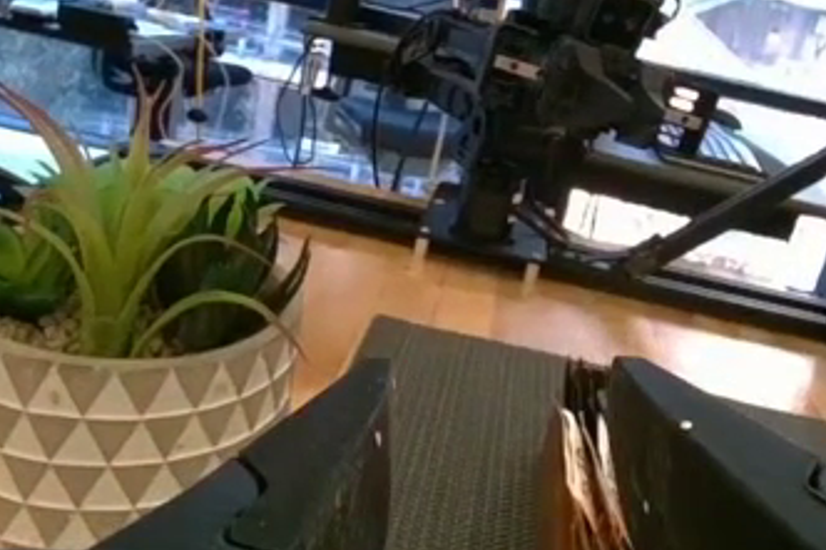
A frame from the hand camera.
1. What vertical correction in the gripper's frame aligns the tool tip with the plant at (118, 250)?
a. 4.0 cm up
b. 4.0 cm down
b. 4.0 cm down
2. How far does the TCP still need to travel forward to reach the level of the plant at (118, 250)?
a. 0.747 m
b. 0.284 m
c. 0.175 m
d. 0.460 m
c. 0.175 m
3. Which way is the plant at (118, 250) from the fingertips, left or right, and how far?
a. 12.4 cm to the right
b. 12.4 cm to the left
b. 12.4 cm to the left
